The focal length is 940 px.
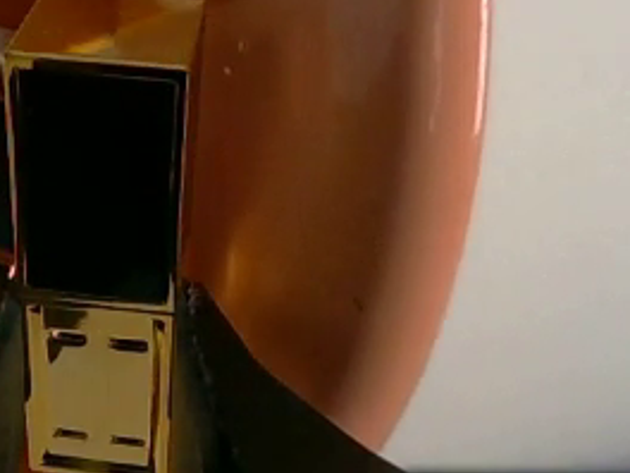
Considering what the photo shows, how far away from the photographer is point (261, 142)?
147 mm

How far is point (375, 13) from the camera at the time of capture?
0.13 m

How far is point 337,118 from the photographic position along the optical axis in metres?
0.14

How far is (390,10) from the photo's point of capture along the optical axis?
0.421 feet

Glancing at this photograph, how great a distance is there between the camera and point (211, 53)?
6.06 inches

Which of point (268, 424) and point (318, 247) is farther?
point (318, 247)

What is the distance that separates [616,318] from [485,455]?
32mm

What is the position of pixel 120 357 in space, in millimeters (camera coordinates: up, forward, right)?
(-18, 137, -29)

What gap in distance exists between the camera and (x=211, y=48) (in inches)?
6.06

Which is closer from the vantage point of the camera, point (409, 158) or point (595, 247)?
point (409, 158)

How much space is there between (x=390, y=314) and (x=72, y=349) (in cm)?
4.6

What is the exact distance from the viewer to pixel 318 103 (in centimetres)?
13.8

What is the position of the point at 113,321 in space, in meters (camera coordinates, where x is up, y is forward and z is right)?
(-0.012, 0.134, -0.029)

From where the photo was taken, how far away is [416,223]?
0.420 ft

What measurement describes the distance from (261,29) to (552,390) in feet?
0.26

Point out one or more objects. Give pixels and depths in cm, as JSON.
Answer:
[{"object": "orange drawer", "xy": [354, 91], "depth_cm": 13.3}, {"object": "black-and-gold lipstick", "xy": [96, 182], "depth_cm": 12.2}]

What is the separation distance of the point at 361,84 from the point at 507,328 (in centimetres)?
4.4

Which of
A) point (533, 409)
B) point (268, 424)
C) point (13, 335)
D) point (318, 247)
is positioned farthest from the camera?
point (533, 409)
